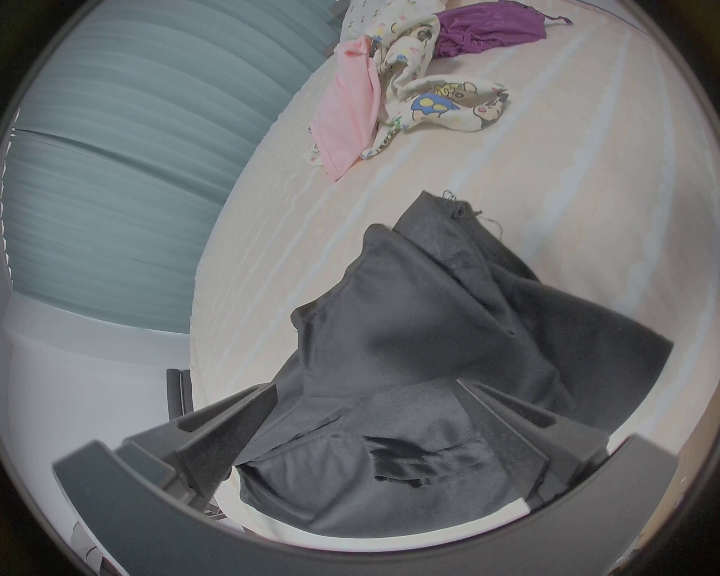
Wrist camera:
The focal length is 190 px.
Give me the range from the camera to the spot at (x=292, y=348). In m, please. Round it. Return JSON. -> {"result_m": 0.23}
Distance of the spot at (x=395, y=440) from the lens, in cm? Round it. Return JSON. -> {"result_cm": 12}
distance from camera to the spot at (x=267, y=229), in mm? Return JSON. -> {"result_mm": 361}
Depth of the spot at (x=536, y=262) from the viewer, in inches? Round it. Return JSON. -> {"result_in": 4}
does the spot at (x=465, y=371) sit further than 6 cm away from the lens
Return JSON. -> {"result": true}
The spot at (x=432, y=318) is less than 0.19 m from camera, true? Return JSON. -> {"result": true}
